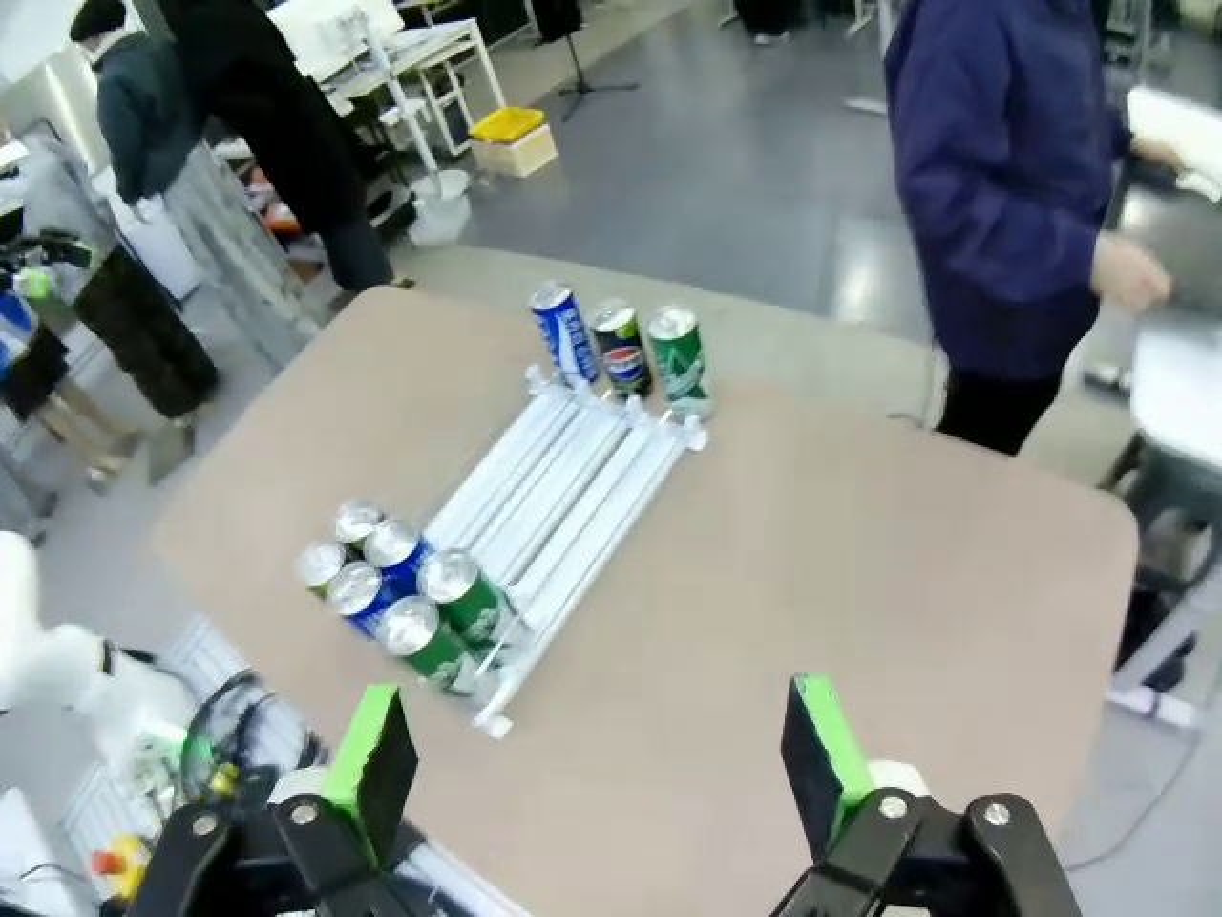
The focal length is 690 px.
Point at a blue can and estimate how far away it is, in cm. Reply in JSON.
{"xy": [396, 549], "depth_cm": 57.7}
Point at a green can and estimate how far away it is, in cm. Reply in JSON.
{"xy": [673, 329], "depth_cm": 67.1}
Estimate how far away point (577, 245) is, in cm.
267.0
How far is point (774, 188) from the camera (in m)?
2.604
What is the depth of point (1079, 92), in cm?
53.2
